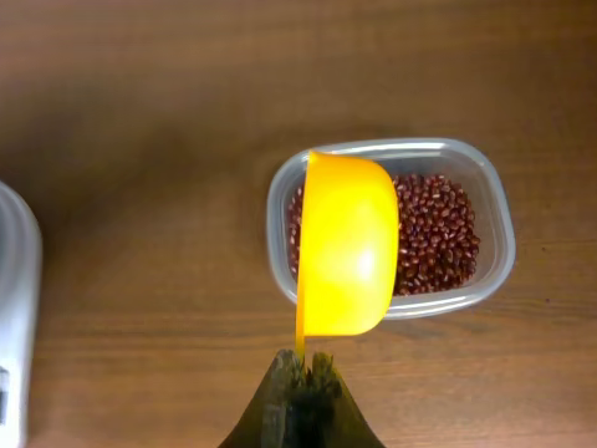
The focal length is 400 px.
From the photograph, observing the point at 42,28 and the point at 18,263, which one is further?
the point at 42,28

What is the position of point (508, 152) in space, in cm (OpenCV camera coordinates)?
(18.9, -6.5, 35.8)

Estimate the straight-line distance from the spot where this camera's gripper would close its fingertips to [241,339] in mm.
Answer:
235

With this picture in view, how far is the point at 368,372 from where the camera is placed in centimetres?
30.7

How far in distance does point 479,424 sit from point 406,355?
7.1cm

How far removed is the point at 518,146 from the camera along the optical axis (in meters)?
0.359

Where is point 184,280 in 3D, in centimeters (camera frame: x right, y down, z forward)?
(-9.3, 4.7, 33.4)

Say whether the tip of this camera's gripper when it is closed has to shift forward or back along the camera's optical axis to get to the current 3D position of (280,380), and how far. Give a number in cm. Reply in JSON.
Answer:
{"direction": "back", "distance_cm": 1.8}

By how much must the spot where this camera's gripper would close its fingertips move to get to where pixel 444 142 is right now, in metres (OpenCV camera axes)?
(0.099, -0.091, 0.183)

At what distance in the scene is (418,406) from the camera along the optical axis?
298 mm

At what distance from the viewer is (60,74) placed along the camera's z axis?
0.403 m

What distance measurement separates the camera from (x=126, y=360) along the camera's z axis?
0.317m

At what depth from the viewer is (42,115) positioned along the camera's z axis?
1.277 feet

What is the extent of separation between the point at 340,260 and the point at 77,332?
30.7 cm

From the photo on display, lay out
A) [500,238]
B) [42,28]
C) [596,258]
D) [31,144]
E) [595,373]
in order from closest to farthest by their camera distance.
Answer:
[500,238], [595,373], [596,258], [31,144], [42,28]

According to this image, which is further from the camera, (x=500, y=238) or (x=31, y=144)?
(x=31, y=144)

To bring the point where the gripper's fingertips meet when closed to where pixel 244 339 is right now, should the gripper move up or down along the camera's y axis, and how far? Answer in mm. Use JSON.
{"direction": "down", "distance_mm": 56}

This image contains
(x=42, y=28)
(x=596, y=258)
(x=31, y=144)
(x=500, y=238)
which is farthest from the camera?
(x=42, y=28)

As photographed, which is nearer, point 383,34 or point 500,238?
point 500,238

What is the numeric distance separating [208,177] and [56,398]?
0.690 ft

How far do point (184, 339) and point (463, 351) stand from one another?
21.8cm

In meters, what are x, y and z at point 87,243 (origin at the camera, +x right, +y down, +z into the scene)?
(-0.180, 0.016, 0.348)

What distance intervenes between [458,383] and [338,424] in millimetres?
282

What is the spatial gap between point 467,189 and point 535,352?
13.9 centimetres

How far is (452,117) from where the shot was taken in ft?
1.217

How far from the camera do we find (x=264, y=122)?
0.377m

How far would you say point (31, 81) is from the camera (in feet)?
1.319
